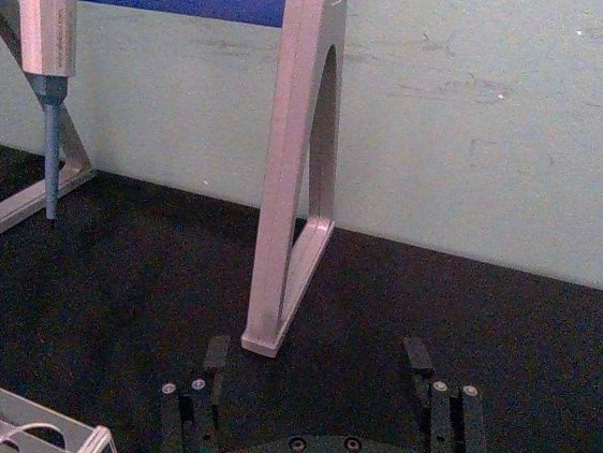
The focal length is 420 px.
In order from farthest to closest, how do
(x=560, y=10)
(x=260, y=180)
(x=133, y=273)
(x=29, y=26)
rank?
1. (x=260, y=180)
2. (x=133, y=273)
3. (x=560, y=10)
4. (x=29, y=26)

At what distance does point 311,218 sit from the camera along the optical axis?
1.278ft

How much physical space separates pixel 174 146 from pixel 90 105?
104mm

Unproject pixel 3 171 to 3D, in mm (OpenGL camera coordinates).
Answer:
(-338, 63, -471)

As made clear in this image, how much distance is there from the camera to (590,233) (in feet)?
1.188

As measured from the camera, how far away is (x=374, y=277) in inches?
14.50

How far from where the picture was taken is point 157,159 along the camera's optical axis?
1.521 feet

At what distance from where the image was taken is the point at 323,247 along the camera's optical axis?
1.243ft

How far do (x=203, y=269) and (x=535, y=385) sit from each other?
265 millimetres

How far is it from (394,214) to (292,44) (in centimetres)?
22.5

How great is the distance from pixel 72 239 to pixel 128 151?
13.0 cm

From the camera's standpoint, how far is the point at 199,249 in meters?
0.386

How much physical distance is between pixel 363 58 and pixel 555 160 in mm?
176

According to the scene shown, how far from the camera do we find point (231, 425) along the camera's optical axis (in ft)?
0.840

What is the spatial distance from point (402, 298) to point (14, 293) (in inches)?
12.12

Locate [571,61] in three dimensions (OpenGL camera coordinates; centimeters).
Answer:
(19.6, 12.0, -30.3)

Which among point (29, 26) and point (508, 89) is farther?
point (508, 89)

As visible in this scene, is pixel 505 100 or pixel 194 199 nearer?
pixel 505 100

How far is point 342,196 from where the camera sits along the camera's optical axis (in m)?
0.414

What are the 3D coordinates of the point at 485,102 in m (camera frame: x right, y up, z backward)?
(0.146, 0.099, -0.334)

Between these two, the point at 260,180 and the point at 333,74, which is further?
the point at 260,180

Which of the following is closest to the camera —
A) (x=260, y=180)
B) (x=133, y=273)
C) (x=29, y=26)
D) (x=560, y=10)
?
(x=29, y=26)

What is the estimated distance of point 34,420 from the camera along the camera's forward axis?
191 millimetres
